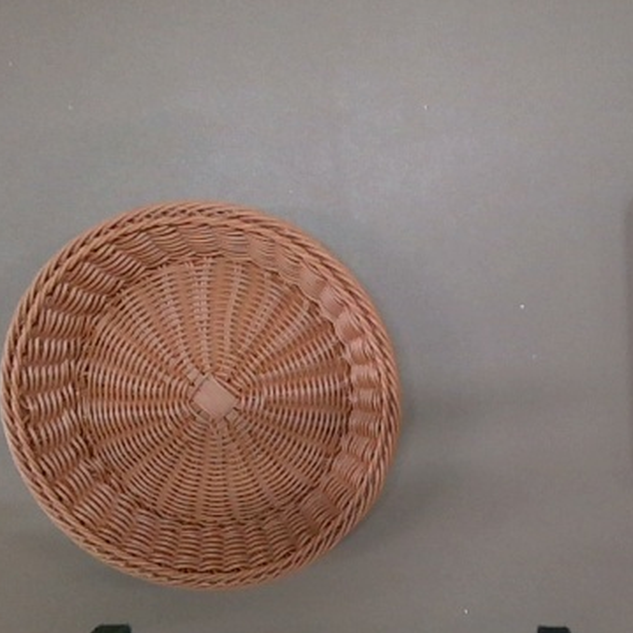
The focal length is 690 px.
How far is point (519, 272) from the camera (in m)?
0.556
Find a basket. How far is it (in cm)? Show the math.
Pixel: (203, 404)
Edge pixels: (0, 395), (399, 395)
Size in pixels = 399 - 0 = 399 px
Actual size ~ 29.0 cm
Distance from the camera = focal length * actual size / size in pixels = 690 * 29.0 / 399 = 50.2 cm
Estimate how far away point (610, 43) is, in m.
0.523
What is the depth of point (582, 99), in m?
0.530
